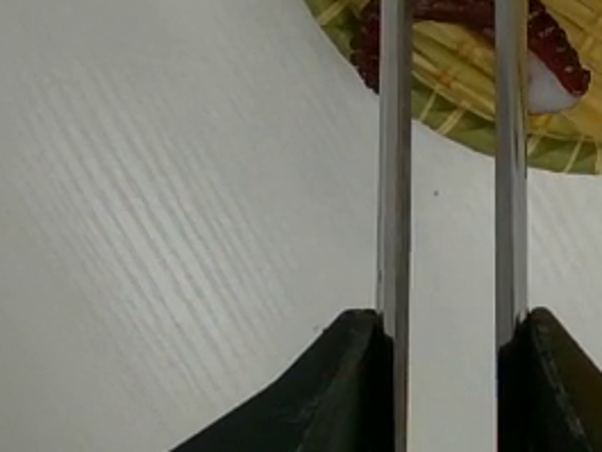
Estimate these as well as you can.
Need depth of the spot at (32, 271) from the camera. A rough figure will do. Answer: Roughly 290 mm.
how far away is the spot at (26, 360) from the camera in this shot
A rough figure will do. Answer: Roughly 301 mm.
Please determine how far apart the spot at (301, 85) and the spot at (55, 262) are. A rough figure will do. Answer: Roughly 96 mm.
